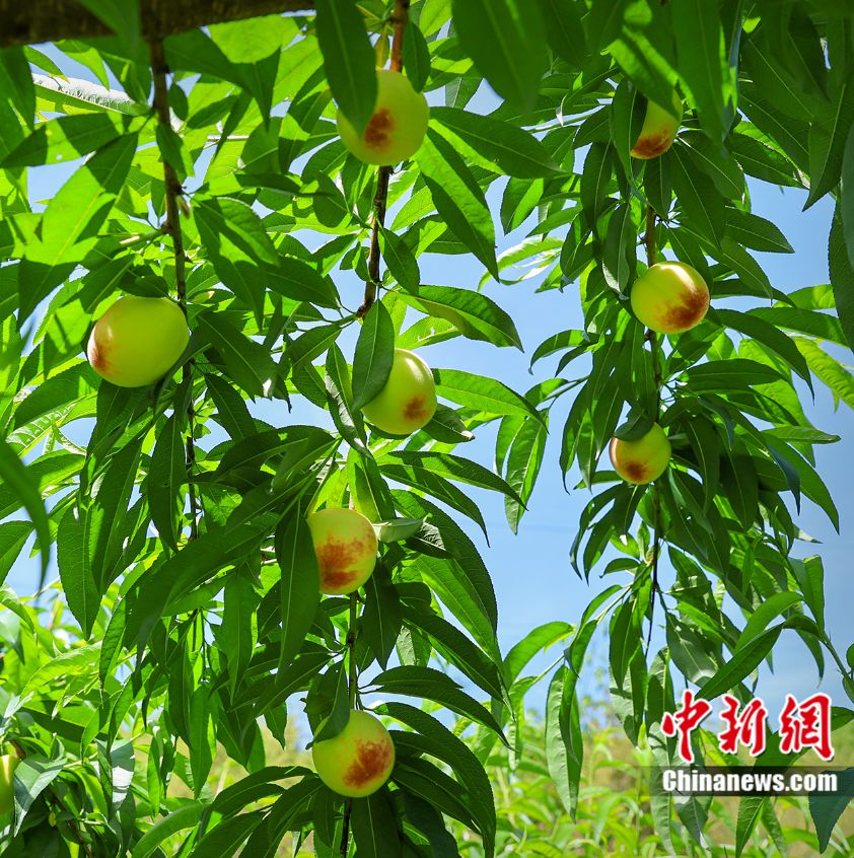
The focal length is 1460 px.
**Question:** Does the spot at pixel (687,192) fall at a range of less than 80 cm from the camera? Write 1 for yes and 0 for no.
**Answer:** 0

